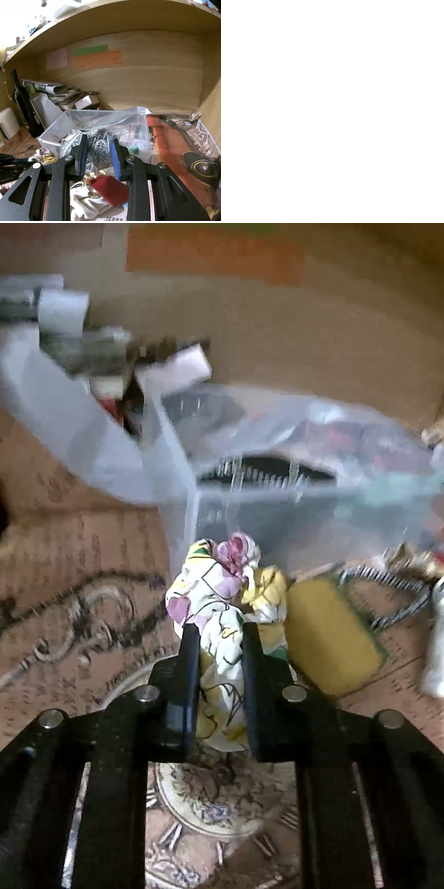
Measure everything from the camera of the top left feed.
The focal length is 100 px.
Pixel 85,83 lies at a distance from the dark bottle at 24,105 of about 26.7 cm.
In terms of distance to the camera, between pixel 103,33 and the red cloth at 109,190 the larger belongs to pixel 103,33.
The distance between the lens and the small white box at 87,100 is 37.7 cm.
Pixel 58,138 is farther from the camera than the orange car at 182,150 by 4.7 cm.
